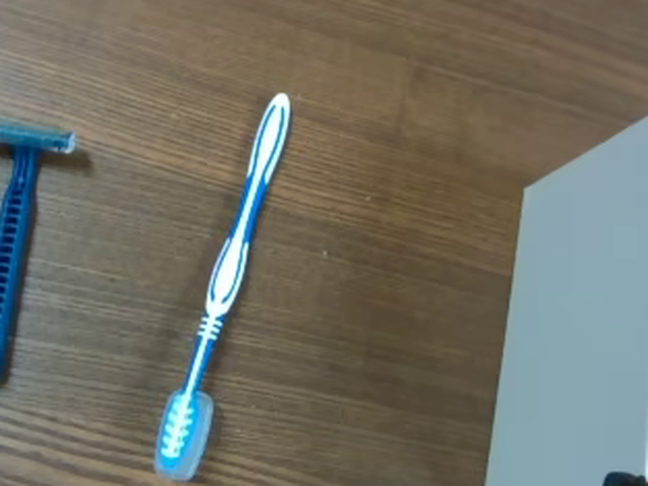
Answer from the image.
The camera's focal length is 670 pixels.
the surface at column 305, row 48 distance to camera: 35.5 cm.
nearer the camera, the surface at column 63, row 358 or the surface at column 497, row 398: The surface at column 63, row 358.
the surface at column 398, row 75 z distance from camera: 36.7 cm.
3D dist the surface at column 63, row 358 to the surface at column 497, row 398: 20.5 cm.
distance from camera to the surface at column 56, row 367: 27.9 cm.
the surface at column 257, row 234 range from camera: 32.1 cm.
